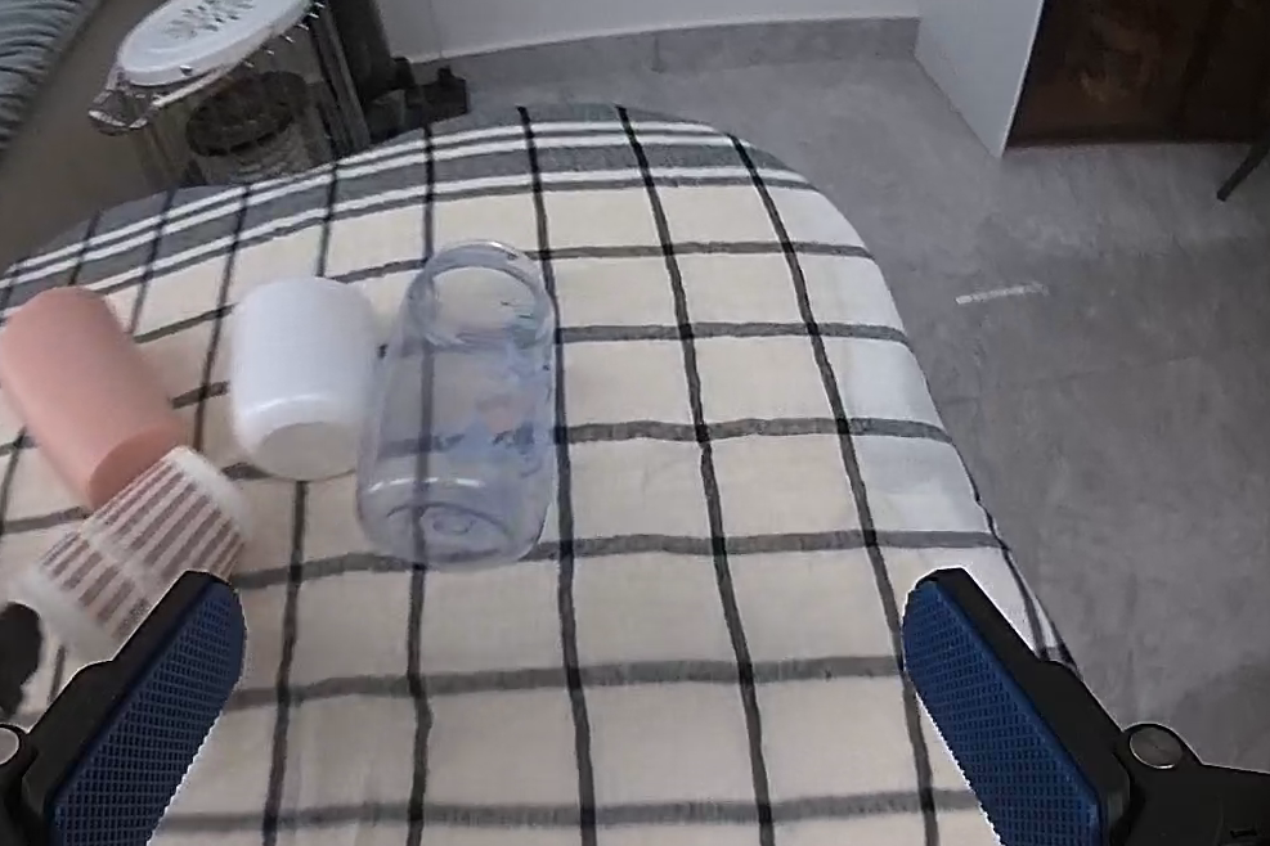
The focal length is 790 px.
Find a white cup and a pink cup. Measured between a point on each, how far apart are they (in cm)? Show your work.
White cup: at (300, 341), depth: about 30.4 cm
Pink cup: at (79, 381), depth: about 30.3 cm
Gap across the image: about 11.1 cm
Depth gap = 30.4 - 30.3 = 0.1 cm
Distance = sqrt(gap across the image^2 + depth gap^2) = sqrt(11.1^2 + 0.1^2) = 11.1 cm
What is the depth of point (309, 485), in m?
0.332
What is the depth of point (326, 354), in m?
0.303
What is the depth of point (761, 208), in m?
0.408
